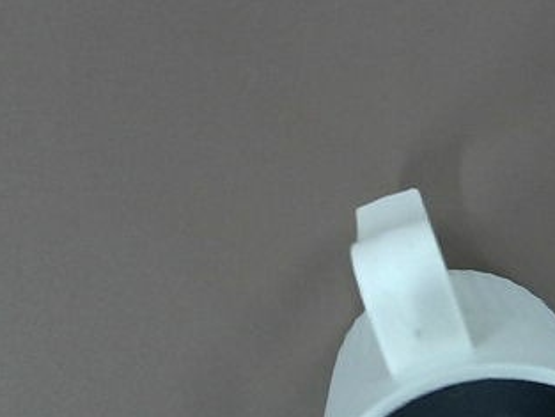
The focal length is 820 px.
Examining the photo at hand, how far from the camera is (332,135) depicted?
24.7 cm

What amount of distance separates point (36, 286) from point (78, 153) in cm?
4.4

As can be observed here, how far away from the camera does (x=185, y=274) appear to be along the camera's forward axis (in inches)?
10.20

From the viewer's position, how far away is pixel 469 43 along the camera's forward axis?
9.37 inches

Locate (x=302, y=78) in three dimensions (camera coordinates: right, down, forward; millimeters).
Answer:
(7, -38, 245)

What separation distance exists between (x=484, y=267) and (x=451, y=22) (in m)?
0.074

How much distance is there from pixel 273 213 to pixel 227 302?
0.032 metres

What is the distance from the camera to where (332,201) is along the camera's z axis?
25.0 centimetres

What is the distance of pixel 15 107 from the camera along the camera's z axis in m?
0.257

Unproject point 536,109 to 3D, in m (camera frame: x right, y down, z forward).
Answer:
(0.077, -0.030, 0.239)

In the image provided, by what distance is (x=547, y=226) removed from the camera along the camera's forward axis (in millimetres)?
244

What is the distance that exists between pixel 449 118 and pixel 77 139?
112 mm

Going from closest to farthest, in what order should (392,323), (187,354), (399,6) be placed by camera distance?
(392,323)
(399,6)
(187,354)

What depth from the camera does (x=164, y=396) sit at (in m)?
0.267

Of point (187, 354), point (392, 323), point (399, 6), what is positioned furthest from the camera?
point (187, 354)

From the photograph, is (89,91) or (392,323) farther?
(89,91)

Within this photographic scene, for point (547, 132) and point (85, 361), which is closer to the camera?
point (547, 132)

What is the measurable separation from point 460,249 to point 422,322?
0.077m

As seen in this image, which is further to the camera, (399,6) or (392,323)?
(399,6)

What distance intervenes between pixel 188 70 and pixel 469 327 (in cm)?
11.6

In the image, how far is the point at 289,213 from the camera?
0.828 feet

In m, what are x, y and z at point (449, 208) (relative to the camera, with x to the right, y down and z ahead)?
(0.052, 0.000, 0.246)

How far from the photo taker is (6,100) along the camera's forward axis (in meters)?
0.256
